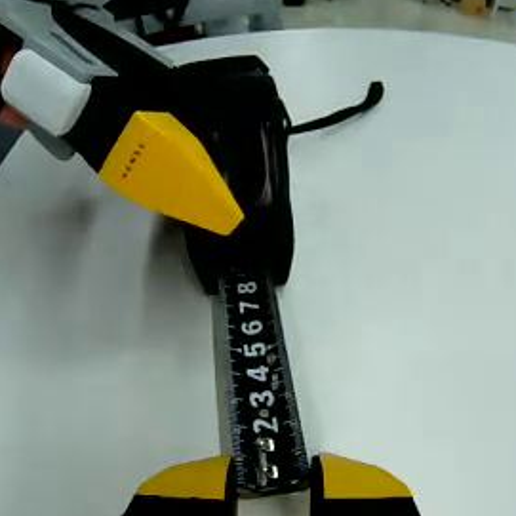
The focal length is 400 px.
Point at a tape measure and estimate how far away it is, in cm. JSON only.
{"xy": [263, 417], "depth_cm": 11.8}
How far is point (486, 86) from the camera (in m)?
0.349
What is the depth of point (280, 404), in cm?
12.1
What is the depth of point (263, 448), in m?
0.111
